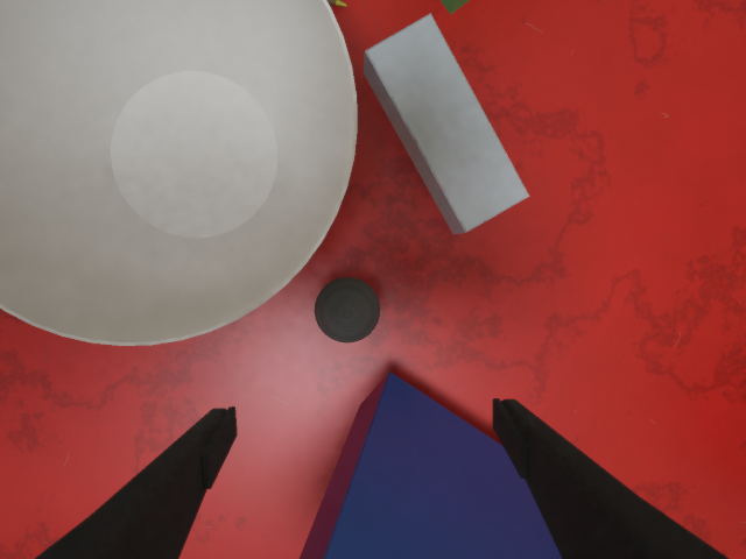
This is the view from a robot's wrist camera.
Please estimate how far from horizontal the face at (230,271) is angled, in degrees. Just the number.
57

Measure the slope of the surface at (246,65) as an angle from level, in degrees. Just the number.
49

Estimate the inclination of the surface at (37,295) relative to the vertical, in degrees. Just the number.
12

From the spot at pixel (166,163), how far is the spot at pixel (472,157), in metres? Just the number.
0.139

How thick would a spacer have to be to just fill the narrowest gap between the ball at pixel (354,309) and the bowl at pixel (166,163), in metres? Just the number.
0.028

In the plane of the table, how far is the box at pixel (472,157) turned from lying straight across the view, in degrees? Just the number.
60

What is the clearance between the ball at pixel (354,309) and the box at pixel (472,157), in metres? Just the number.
0.047

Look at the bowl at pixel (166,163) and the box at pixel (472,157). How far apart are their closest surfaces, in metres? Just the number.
0.025

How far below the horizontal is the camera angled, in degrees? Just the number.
86

